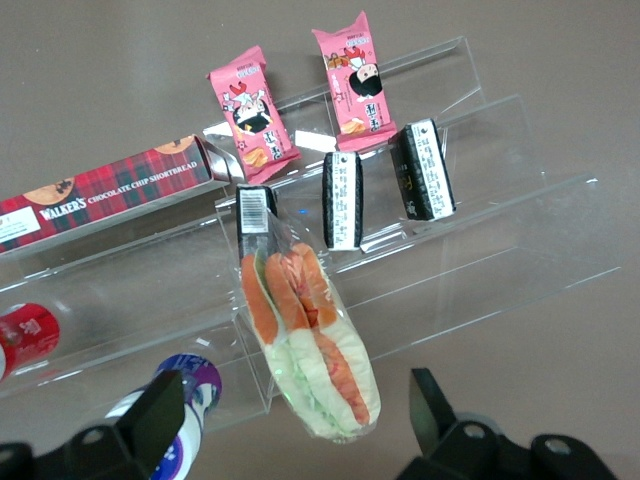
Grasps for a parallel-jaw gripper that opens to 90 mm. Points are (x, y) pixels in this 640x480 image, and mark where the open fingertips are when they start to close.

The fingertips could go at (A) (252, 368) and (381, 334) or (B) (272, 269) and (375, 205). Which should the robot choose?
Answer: A

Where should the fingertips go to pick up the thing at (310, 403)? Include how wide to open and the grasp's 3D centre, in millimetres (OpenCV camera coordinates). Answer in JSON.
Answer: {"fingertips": [[247, 362], [367, 305]], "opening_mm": 70, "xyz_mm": [-9, 50, 204]}

